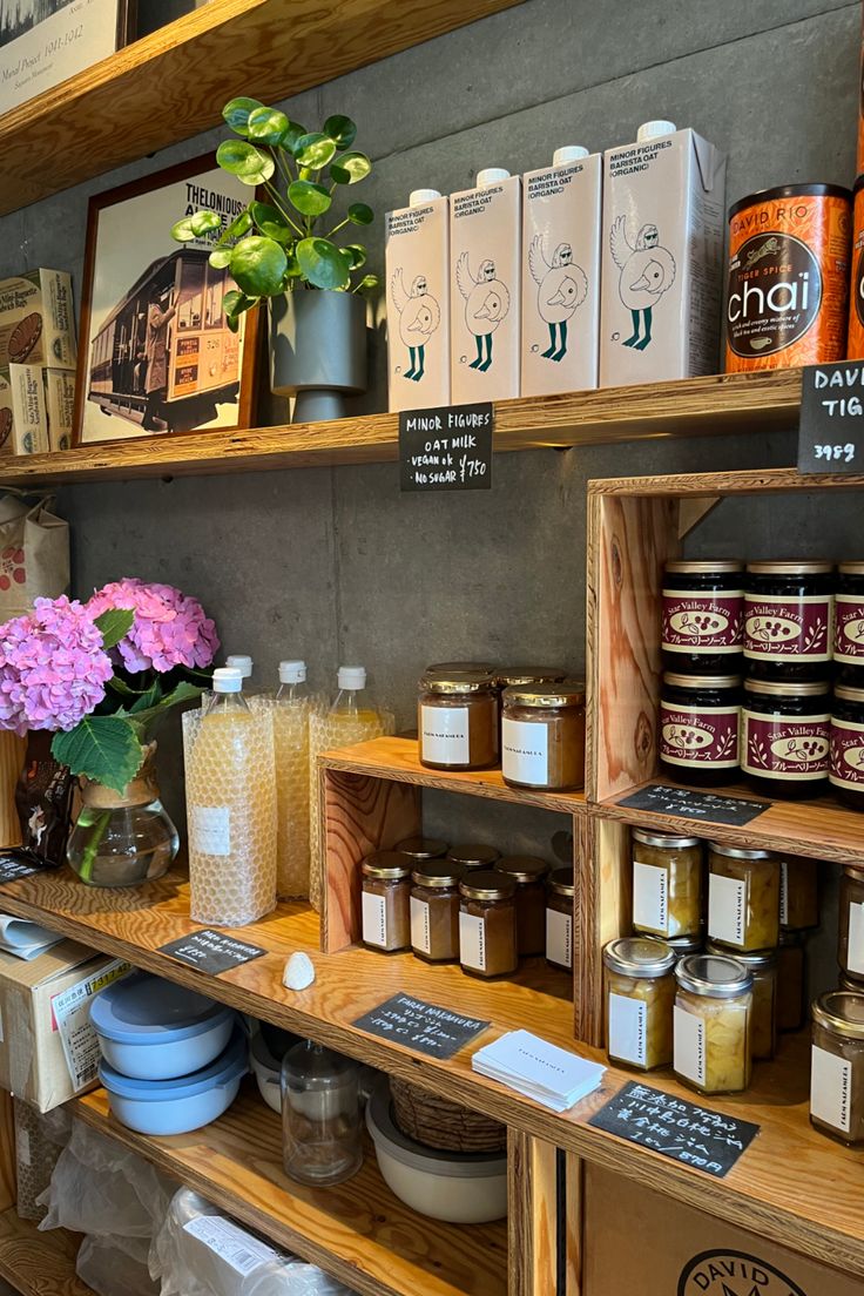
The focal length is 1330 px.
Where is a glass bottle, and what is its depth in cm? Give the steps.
Position in the image: (321, 1114)
Edges: (311, 1039), (325, 1186)
Apparent span = sqrt((325 - 311)**2 + (1186 - 1039)**2) = 148 px
Actual span ~ 16.3 cm
Depth = focal length * actual span / apparent span = 1330 * 16.3 / 148 = 146.5 cm
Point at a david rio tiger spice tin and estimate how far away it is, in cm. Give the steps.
Position in the image: (788, 277)
Edges: (774, 369), (802, 184)
Apparent span = sqrt((802 - 774)**2 + (369 - 184)**2) = 187 px
Actual span ~ 15.2 cm
Depth = focal length * actual span / apparent span = 1330 * 15.2 / 187 = 108.1 cm
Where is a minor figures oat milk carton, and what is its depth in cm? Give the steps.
Position in the image: (662, 257)
Edges: (652, 382), (670, 122)
Apparent span = sqrt((670 - 652)**2 + (382 - 122)**2) = 261 px
Actual span ~ 23.3 cm
Depth = focal length * actual span / apparent span = 1330 * 23.3 / 261 = 118.7 cm
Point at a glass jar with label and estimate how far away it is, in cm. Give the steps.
Position in the image: (713, 1024)
Edges: (710, 954), (714, 1093)
Apparent span = sqrt((714 - 710)**2 + (1093 - 954)**2) = 139 px
Actual span ~ 11.9 cm
Depth = focal length * actual span / apparent span = 1330 * 11.9 / 139 = 113.9 cm
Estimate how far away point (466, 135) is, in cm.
146.8
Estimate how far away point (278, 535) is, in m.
1.718
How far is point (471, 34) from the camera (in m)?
1.456
